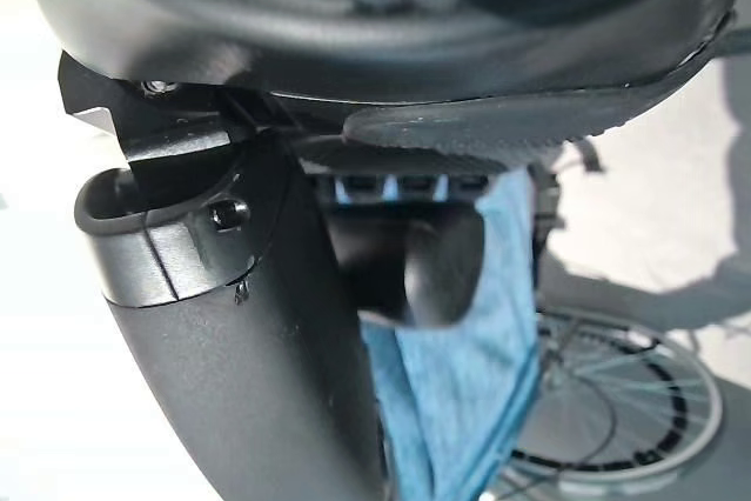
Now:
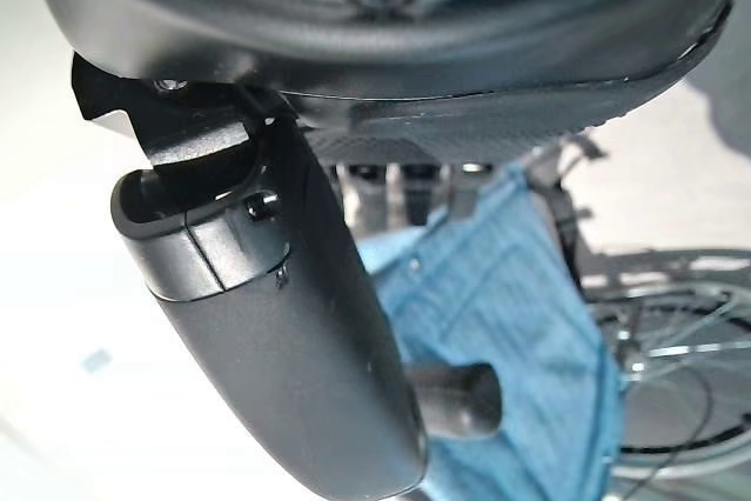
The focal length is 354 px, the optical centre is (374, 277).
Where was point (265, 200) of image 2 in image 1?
moved
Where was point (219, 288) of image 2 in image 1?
moved
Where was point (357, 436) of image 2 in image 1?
moved
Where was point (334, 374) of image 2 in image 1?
moved
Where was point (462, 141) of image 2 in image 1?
on the gripper
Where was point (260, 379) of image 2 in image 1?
moved
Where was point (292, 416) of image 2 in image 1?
moved
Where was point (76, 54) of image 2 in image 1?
on the gripper
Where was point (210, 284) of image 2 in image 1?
moved
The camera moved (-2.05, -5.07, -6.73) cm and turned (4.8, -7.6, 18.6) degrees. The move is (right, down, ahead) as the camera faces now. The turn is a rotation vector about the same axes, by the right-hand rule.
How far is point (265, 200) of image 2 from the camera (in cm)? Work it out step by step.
Same point in image 1: it moved, so can't triangulate
Depth ≈ 5.8 cm
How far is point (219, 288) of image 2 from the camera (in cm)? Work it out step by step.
Same point in image 1: it moved, so can't triangulate
Depth ≈ 5.9 cm
